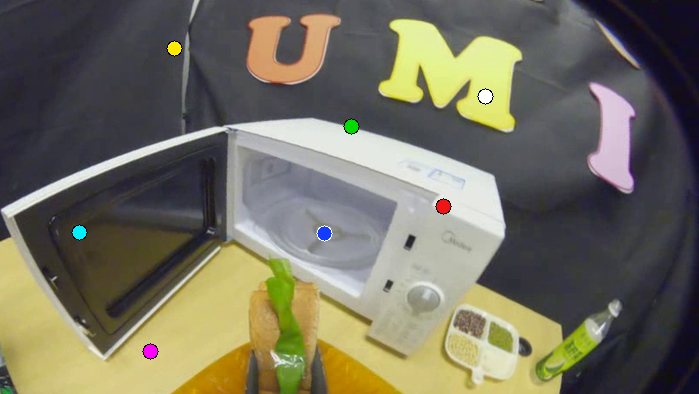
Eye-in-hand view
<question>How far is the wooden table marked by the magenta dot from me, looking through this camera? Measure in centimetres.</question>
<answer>Approximately 23.3 cm</answer>
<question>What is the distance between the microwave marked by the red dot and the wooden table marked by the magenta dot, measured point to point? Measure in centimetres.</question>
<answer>Approximately 41.5 cm</answer>
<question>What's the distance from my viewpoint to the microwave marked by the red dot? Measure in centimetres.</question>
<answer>Approximately 27.9 cm</answer>
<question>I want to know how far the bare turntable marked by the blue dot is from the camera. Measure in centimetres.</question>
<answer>Approximately 54.0 cm</answer>
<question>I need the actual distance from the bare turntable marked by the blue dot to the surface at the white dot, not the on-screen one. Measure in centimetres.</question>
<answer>Approximately 53.1 cm</answer>
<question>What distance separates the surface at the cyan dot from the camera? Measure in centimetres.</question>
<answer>Approximately 17.3 cm</answer>
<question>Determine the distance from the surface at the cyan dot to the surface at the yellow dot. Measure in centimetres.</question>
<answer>Approximately 93.2 cm</answer>
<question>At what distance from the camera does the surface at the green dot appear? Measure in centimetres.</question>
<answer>Approximately 69.8 cm</answer>
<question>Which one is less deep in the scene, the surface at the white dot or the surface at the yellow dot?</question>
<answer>The surface at the white dot</answer>
